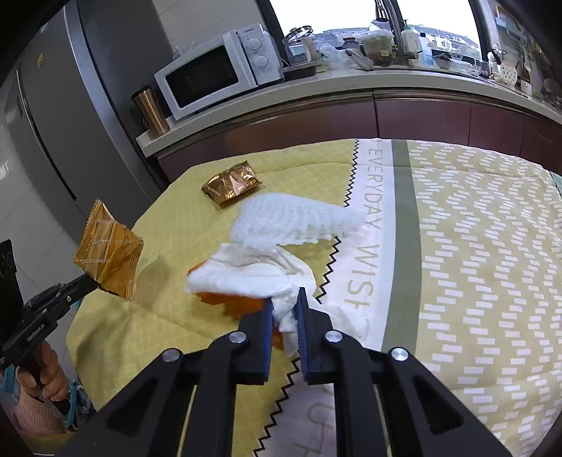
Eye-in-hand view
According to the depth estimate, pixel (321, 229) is 16.8 centimeters from the camera.
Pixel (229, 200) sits 27.6 centimeters from the camera.
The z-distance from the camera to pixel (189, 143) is 59.2 centimeters.
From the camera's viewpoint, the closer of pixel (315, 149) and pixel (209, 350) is pixel (209, 350).
